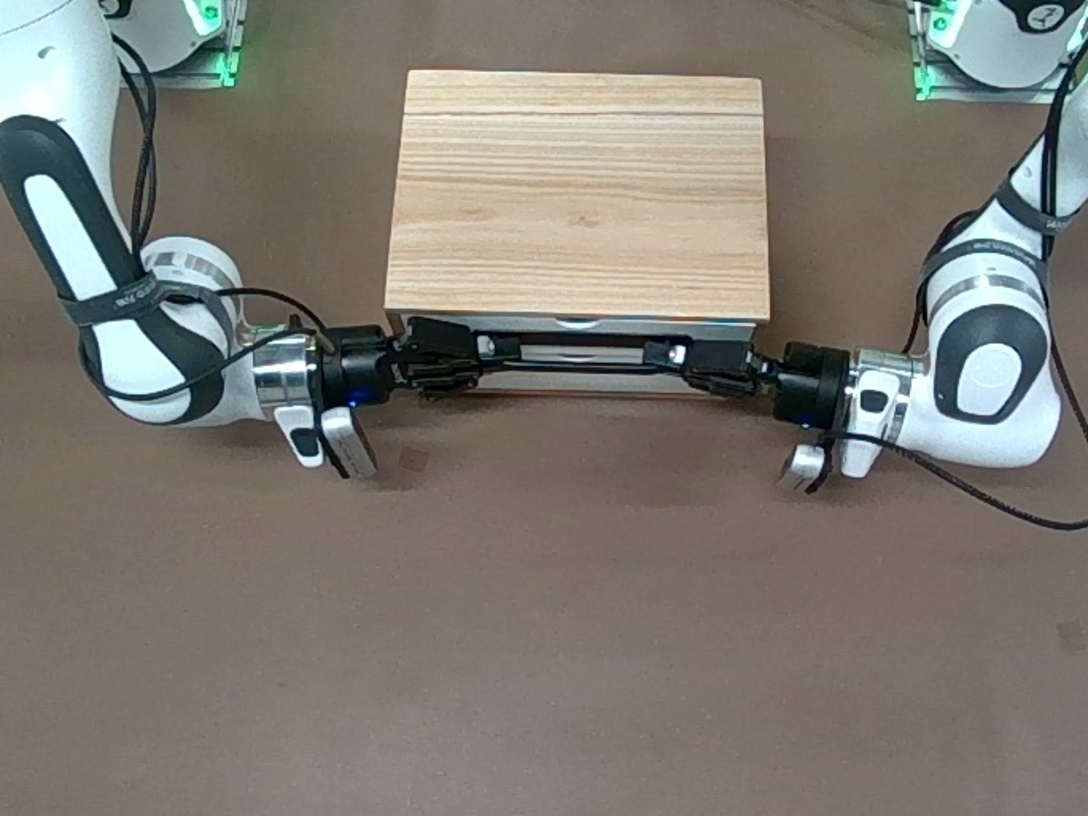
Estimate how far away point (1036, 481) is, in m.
1.099
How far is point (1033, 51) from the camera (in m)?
1.208
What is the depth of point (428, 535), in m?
1.085
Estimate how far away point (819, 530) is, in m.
1.085
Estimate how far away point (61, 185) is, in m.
0.713
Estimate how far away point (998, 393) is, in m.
0.849
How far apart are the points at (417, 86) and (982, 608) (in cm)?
76.9
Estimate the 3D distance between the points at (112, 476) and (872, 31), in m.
1.038
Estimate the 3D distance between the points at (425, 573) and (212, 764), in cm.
27.3
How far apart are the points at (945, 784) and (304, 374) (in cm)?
72.1
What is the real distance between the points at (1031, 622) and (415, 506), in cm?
64.2
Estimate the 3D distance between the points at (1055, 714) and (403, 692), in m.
0.644
